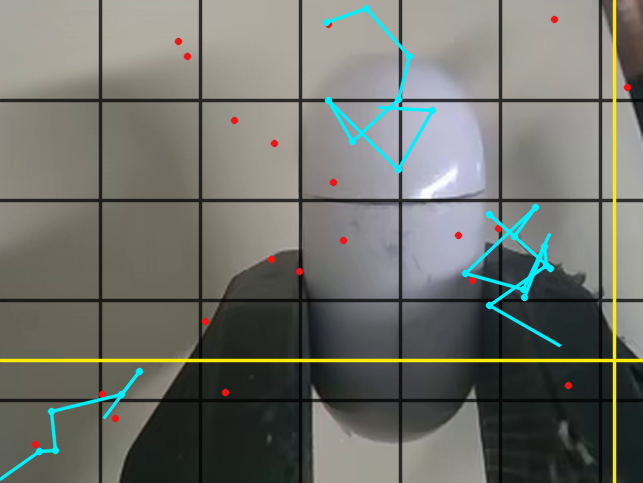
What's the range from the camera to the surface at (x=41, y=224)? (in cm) About 11.3cm.
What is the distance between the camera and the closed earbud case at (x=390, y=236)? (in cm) It's roughly 8.0cm from the lens.
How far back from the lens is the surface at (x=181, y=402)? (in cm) Looks like 7.0cm.
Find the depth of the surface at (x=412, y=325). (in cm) 8.1cm.
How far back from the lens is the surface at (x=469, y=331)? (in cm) Roughly 8.5cm.
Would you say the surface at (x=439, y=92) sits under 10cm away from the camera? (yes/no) Yes
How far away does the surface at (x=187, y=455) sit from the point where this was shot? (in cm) That's 6.6cm.
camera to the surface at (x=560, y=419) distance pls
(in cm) Roughly 6.6cm.
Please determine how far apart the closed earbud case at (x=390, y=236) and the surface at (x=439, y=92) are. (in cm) roughly 1.7cm
